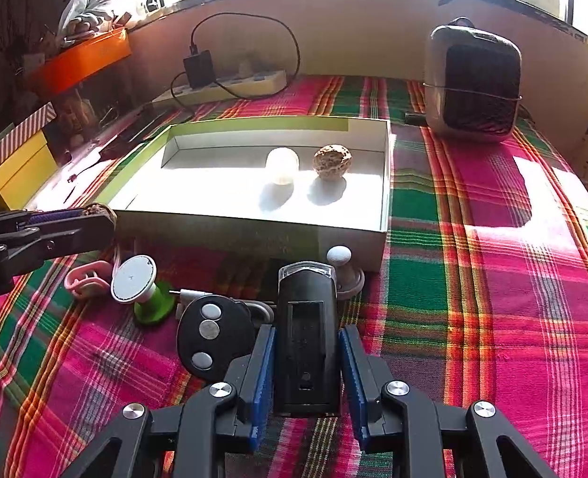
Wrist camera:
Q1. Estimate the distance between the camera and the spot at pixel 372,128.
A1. Around 0.251 m.

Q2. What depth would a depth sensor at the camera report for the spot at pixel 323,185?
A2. Estimated at 0.237 m.

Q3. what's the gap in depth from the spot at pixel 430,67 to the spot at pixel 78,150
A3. Something like 0.217 m.

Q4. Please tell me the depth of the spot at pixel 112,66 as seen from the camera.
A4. That's 0.472 m.

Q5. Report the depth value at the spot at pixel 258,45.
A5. That's 0.479 m.

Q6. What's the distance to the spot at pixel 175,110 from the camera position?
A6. Somewhere near 0.468 m.

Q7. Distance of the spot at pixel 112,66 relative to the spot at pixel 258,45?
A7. My estimate is 0.336 m.

